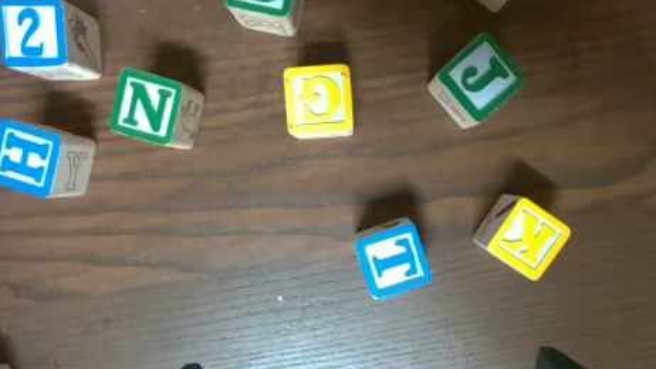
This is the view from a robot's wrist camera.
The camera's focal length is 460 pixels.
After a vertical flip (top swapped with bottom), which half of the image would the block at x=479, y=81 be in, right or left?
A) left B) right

B)

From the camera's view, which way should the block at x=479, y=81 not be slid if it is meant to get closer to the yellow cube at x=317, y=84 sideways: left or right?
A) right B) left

A)

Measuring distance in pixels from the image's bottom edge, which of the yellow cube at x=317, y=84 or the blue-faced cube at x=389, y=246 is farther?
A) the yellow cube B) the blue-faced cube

A)

